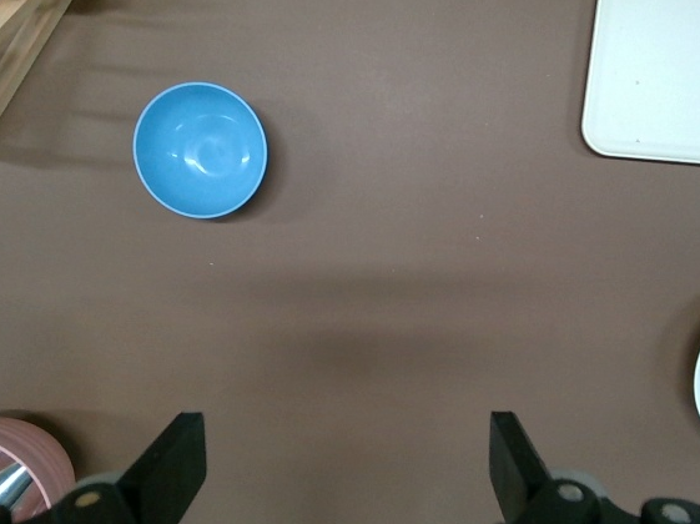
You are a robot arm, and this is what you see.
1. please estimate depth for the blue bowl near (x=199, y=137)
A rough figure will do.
21in
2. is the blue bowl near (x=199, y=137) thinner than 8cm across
no
